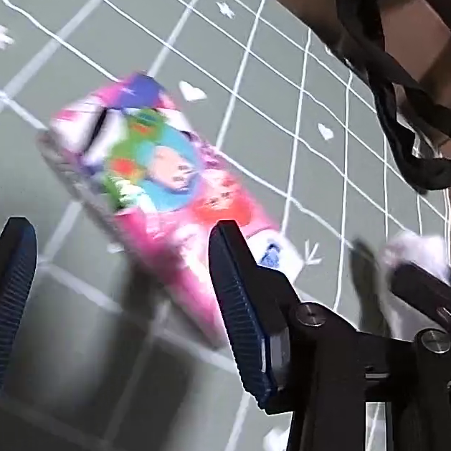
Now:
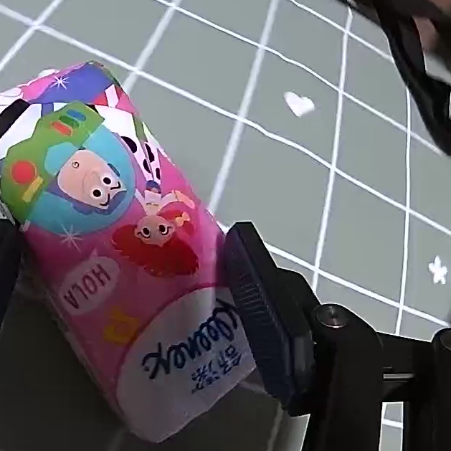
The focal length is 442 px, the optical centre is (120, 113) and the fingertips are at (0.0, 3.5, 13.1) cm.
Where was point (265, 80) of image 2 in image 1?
[306, 113]
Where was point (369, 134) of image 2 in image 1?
[364, 160]
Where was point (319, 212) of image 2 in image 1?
[341, 204]
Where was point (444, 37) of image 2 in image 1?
[410, 100]
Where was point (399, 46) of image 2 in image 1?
[382, 102]
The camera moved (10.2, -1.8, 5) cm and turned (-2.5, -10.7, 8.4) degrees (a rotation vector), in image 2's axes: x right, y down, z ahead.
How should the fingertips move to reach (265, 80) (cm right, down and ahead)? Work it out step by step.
In image 1: (306, 113)
Lens distortion: too large to triangulate
Depth by eye ≈ 19.5 cm
Right of the camera ≈ 6.7 cm
Down from the camera ≈ -1.5 cm
Offset = (right, down, depth) - fingertips = (6.7, -1.5, 19.5) - (0.0, 3.5, 13.1) = (6.7, -5.0, 6.4) cm
If I closed now, would that point be between the fingertips? no
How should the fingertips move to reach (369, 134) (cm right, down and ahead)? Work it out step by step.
In image 1: (364, 160)
Lens distortion: too large to triangulate
Depth by eye ≈ 19.2 cm
Right of the camera ≈ 12.2 cm
Down from the camera ≈ 1.0 cm
Offset = (right, down, depth) - fingertips = (12.2, 1.0, 19.2) - (0.0, 3.5, 13.1) = (12.2, -2.5, 6.1) cm
If I closed now, would that point be between the fingertips? no
